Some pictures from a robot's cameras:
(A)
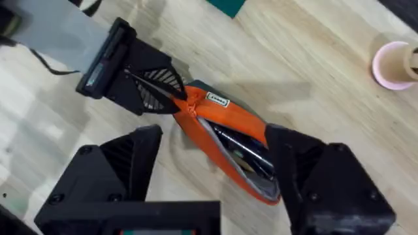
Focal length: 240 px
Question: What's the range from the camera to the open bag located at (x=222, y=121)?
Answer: 32.9 cm

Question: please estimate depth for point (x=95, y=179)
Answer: 12.0 cm

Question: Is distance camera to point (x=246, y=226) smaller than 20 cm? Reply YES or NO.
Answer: NO

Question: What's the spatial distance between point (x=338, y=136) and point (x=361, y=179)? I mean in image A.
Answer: 32.7 cm

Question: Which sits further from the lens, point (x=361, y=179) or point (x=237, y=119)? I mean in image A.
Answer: point (x=237, y=119)

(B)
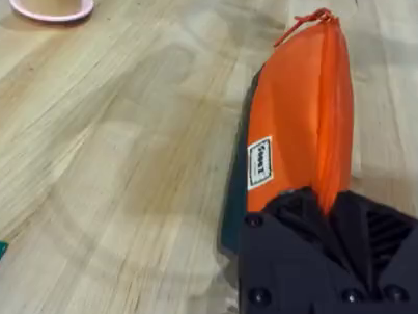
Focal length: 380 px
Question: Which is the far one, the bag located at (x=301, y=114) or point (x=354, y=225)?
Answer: the bag located at (x=301, y=114)

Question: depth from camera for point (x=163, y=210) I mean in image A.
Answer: 9.8 cm

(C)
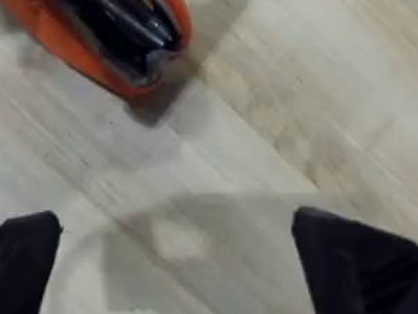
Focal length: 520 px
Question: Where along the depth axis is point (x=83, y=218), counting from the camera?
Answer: 41.7 cm

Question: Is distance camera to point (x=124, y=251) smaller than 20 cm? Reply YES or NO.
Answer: NO

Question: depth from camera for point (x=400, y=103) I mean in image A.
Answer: 40.5 cm

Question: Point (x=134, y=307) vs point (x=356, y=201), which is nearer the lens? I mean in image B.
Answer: point (x=356, y=201)

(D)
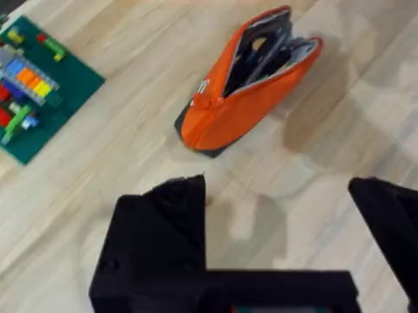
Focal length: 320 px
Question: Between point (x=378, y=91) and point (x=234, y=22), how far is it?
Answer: 25.0 cm

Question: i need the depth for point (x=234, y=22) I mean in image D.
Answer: 50.2 cm

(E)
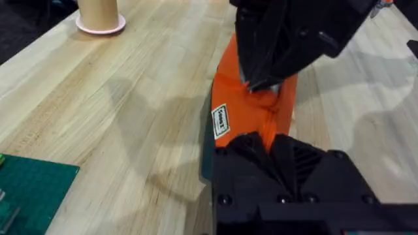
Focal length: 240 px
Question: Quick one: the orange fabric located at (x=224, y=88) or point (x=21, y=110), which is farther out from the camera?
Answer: point (x=21, y=110)

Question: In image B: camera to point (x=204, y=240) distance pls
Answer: 25.4 cm

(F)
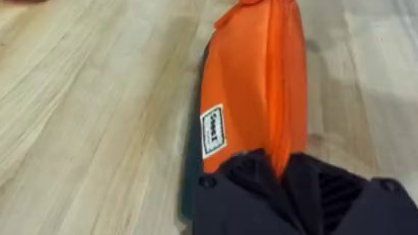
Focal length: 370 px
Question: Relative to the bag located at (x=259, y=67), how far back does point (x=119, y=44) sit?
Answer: 13.6 cm

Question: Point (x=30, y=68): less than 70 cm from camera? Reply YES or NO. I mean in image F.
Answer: YES

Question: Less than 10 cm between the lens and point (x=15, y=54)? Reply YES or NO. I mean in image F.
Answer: NO

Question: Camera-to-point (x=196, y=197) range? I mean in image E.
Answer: 23.5 cm

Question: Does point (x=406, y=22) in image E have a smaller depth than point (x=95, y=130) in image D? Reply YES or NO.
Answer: NO

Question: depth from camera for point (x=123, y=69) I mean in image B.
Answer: 36.7 cm

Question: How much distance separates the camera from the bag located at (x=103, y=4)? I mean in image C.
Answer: 38.4 cm

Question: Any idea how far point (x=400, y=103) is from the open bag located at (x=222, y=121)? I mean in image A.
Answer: 31.7 cm

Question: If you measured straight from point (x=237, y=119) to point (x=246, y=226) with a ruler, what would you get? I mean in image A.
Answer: 21.1 cm

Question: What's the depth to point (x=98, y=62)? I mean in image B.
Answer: 36.6 cm

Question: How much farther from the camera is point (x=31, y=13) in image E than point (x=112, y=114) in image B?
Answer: 156.2 cm

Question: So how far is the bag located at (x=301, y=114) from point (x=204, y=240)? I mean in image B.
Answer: 10.5 cm

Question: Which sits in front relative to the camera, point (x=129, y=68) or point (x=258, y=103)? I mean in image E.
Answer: point (x=258, y=103)

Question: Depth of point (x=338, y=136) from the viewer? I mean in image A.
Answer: 41.0 cm

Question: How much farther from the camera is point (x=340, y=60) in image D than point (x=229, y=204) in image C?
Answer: 7.8 cm

